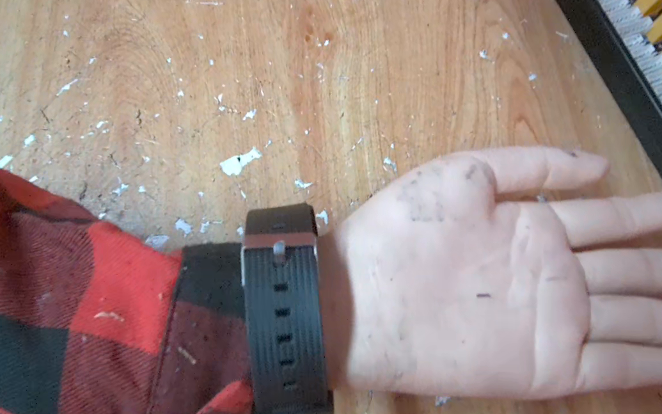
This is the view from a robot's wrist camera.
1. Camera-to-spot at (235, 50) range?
~0.233 m
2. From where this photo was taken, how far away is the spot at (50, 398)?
~0.118 m
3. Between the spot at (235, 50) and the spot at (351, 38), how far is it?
~0.064 m
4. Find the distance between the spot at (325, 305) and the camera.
~0.147 m
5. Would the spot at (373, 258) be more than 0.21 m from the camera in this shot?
no
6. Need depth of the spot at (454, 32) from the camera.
~0.241 m
